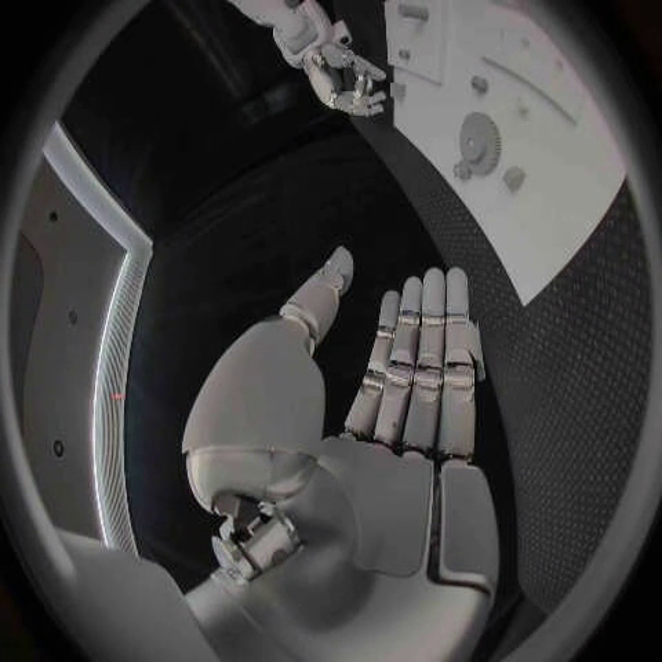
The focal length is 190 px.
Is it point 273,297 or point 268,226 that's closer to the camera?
Point 273,297
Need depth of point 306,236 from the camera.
84.4 cm
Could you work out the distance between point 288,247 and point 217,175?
97.8 cm
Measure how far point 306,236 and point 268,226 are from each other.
25.1 cm
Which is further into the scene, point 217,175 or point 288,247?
Point 217,175
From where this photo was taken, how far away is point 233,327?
76.9 cm
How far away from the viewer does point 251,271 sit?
84.3 cm
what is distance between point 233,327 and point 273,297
21.5 cm
